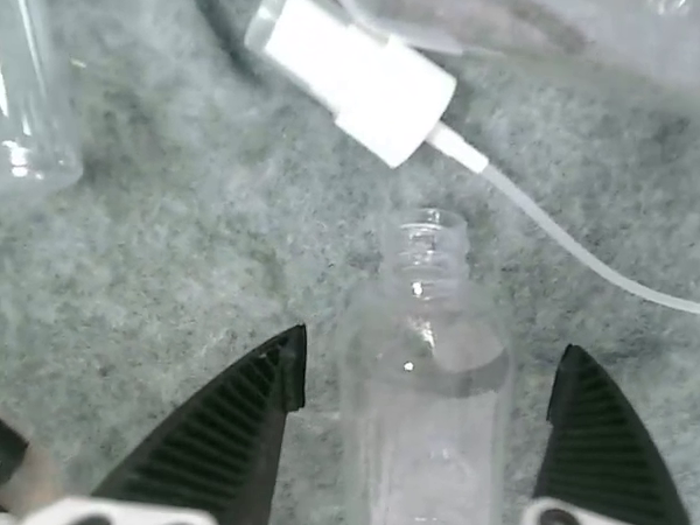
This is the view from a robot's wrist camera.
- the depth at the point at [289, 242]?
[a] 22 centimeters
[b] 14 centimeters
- b
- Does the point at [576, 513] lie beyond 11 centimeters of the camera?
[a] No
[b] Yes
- a
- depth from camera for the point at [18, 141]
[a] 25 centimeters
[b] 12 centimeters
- b
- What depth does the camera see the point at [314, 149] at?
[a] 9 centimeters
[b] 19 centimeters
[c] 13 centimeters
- c
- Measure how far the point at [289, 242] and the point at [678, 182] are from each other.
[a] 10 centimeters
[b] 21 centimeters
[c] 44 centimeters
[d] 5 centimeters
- a
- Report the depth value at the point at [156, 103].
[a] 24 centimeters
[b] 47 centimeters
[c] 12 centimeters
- c
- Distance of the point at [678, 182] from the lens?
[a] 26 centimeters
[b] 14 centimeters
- b
